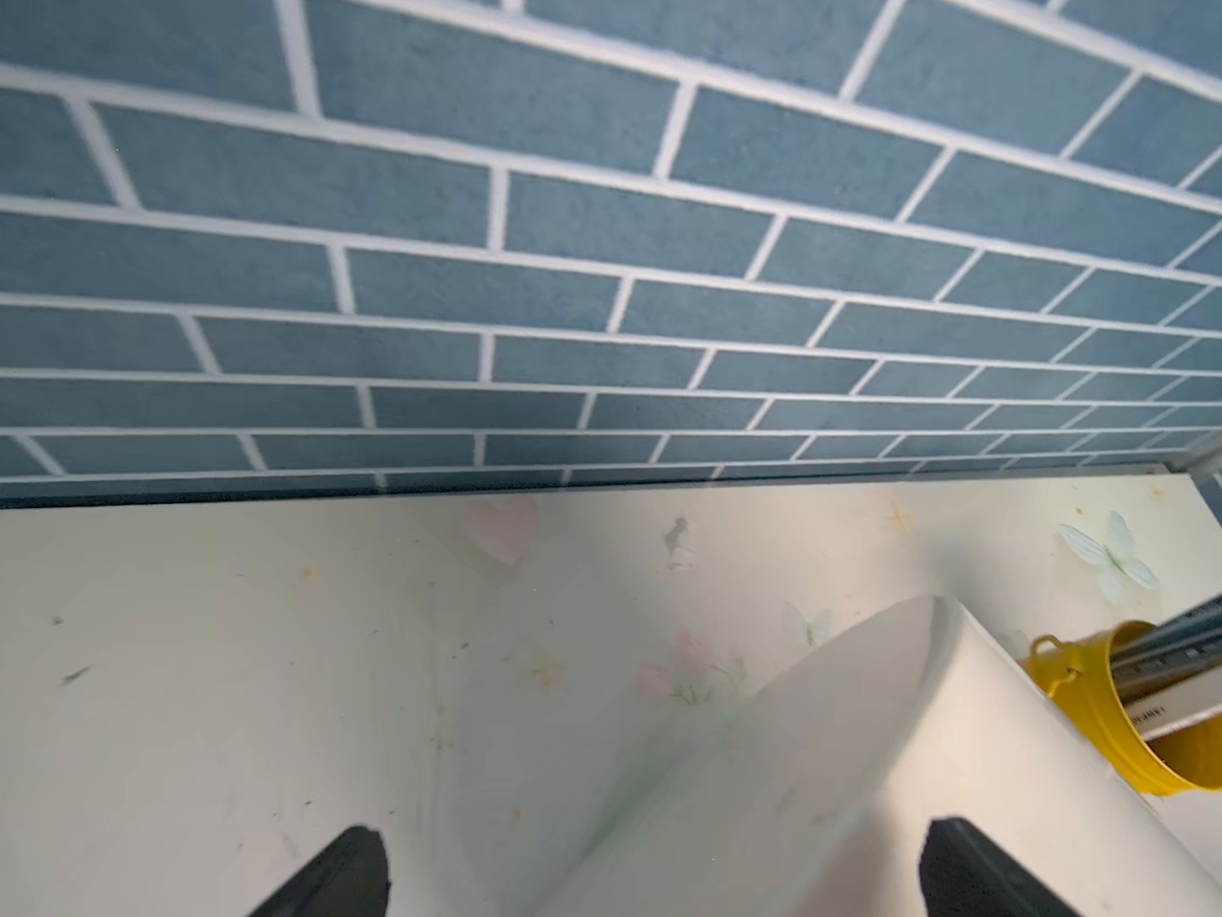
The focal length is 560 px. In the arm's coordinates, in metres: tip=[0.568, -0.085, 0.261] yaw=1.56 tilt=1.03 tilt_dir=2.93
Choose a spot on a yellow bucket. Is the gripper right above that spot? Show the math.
Yellow bucket: at (1191, 759)
Going straight down, the gripper lands at: (510, 852)
Error right in the image ~ 0.405 m
Error up in the image ~ 0.047 m
Image right, in the arm's axes = (cos(yaw), sin(yaw)) = (cos(1.56), sin(1.56)) = (0.011, 1.000)
Image up, in the arm's axes = (-sin(yaw), cos(yaw)) = (-1.000, 0.011)
Move = error right * image right + error up * image up = 0.405 * (0.011, 1.000) + 0.047 * (-1.000, 0.011) = (-0.043, 0.406) m
New position = tip + move = (0.568, -0.085) + (-0.043, 0.406) = (0.525, 0.321) m
Length of the move = sqrt((-0.043)**2 + 0.406**2) = 0.408 m
Lined up (within 0.02 m)? 0.408 >= 0.02, so no
